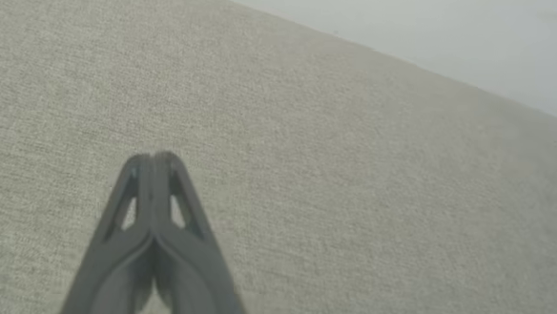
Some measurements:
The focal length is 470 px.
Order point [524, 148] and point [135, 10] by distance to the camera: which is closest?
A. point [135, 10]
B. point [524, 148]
A
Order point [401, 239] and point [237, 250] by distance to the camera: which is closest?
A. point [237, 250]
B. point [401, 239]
A
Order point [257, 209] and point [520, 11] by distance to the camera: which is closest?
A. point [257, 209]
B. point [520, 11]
A
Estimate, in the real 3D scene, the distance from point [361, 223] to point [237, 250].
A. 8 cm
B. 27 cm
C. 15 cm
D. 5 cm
A
